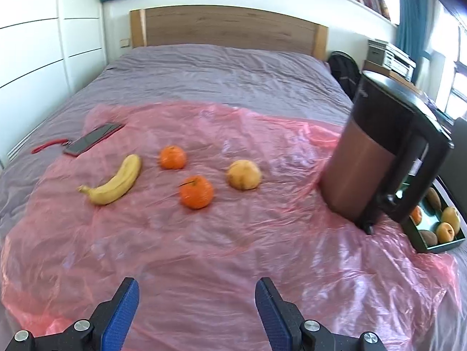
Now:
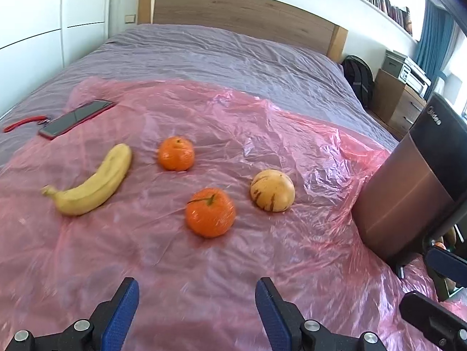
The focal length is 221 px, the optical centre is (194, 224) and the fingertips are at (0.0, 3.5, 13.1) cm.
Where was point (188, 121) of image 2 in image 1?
[180, 133]
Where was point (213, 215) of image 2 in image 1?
[197, 193]
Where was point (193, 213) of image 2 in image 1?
[183, 193]
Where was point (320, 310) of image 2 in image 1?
[279, 250]
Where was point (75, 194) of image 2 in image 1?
[103, 189]
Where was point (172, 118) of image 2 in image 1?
[168, 132]
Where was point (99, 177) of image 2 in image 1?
[118, 178]
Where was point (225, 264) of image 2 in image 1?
[207, 223]
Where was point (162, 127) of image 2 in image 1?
[161, 140]
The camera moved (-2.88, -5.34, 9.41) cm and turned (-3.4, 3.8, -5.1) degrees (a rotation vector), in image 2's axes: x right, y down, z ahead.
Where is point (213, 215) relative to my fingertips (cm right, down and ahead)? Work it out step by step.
Same point in image 1: (197, 193)
Lens distortion: small
Corrected for the turn = (197, 193) rotated by (3.4, -3.8, 5.1) degrees = (186, 179)
Shift in y = 179 − 215 = -36 px
Pixels from centre = 179 − 224 = -45 px
Depth = (focal length × move down − pixels from centre × move ahead) / shift = (221 × (-5.34) − (-45) × 9.41) / (-36) = (-1180.14 − (-423.45)) / (-36) = -756.69 / (-36) = 21.0 cm
Right of the camera = (x − centre x) × depth / focal length = (213 − 194) × 21.0 / 221 = 1.8 cm
Down from the camera = (y − centre y) × depth / focal length = (215 − 224) × 21.0 / 221 = -0.9 cm
From the fingertips = (right, down, depth) − fingertips = (1.8, -0.9, 21.0) − (0.0, 3.5, 13.1) = (1.8, -4.4, 7.9) cm
Between the fingers? no
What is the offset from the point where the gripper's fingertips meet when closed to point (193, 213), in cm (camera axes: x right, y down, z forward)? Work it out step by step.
Same point in image 1: (183, 193)
Lens distortion: small
Corrected for the turn = (183, 193) rotated by (3.4, -3.8, 5.1) degrees = (172, 178)
Shift in y = 178 − 213 = -35 px
Pixels from centre = 178 − 224 = -46 px
Depth = (focal length × move down − pixels from centre × move ahead) / shift = (221 × (-5.34) − (-46) × 9.41) / (-35) = (-1180.14 − (-432.86)) / (-35) = -747.28 / (-35) = 21.4 cm
Right of the camera = (x − centre x) × depth / focal length = (193 − 194) × 21.4 / 221 = -0.1 cm
Down from the camera = (y − centre y) × depth / focal length = (213 − 224) × 21.4 / 221 = -1.1 cm
From the fingertips = (right, down, depth) − fingertips = (-0.1, -1.1, 21.4) − (0.0, 3.5, 13.1) = (-0.1, -4.6, 8.3) cm
Between the fingers? no
